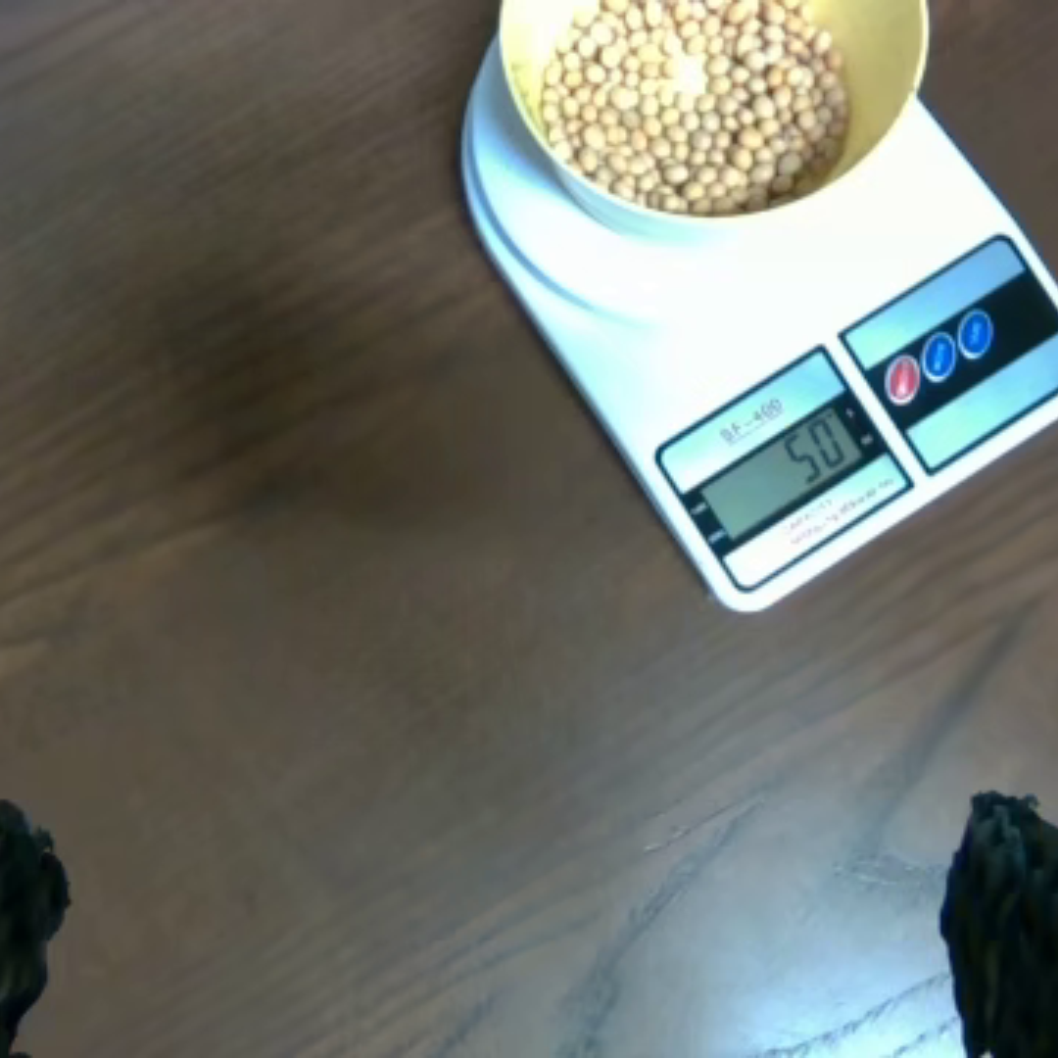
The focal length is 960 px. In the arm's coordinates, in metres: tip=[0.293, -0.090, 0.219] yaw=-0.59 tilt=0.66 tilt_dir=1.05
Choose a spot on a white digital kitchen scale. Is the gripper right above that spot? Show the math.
White digital kitchen scale: pixel (818, 365)
Spot straight below the gripper: (544, 770)
Gap right in the picture ≈ 0.090 m
Gap up in the picture ≈ 0.130 m
Picture right, in the arm's axes = (cos(yaw), sin(yaw)) = (cos(-0.59), sin(-0.59)) = (0.831, -0.556)
Picture up, in the arm's axes = (-sin(yaw), cos(yaw)) = (0.556, 0.831)
Move = gap right × picture right + gap up × picture up = 0.090 × (0.831, -0.556) + 0.130 × (0.556, 0.831) = (0.147, 0.058) m
Goal = tip + move = (0.293, -0.090) + (0.147, 0.058) = (0.440, -0.032) m
Distance to move = √(0.147² + 0.058²) = 0.158 m
Lined up (within 0.02 m)? 0.158 ≥ 0.02, so no
